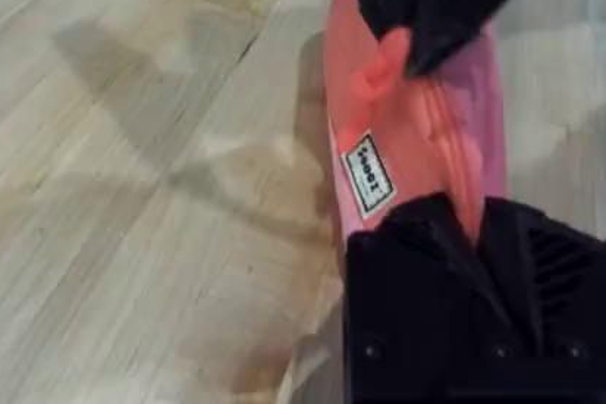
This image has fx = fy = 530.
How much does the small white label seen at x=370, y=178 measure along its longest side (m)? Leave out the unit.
0.027
